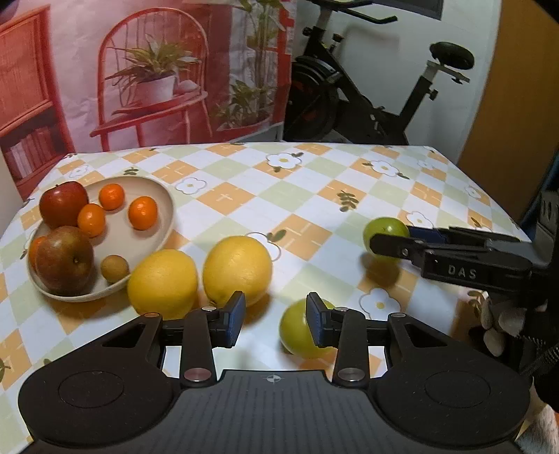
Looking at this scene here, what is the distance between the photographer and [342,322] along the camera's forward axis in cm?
9.5

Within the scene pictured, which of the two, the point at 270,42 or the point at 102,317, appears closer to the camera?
the point at 102,317

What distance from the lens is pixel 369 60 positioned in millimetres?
1154

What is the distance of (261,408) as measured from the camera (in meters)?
0.049

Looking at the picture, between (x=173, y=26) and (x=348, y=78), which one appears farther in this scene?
(x=348, y=78)

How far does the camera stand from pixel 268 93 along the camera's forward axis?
1.102 meters

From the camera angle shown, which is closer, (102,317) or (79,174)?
(102,317)

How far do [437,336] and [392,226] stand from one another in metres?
0.167

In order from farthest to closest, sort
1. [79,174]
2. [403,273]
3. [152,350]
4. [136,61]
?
[136,61] → [79,174] → [403,273] → [152,350]

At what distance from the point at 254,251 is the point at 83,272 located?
0.163 m

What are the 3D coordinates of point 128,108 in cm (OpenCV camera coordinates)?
(-45.3, -39.6, 64.9)

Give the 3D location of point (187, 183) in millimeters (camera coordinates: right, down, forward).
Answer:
(-122, -74, 348)

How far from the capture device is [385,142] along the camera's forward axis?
1131 mm

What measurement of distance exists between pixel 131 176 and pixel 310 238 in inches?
9.71

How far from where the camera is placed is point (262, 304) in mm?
223

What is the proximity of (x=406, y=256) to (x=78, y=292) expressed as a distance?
0.298 m

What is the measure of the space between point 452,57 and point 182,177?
106.9 cm

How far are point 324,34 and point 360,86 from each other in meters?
0.397

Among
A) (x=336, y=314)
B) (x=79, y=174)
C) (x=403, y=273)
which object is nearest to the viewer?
(x=336, y=314)

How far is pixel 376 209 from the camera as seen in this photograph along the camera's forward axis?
33.5 cm

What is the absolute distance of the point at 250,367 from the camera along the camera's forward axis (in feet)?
0.593

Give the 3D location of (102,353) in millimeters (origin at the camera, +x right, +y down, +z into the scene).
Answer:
(-52, 35, 61)

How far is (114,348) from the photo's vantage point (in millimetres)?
64
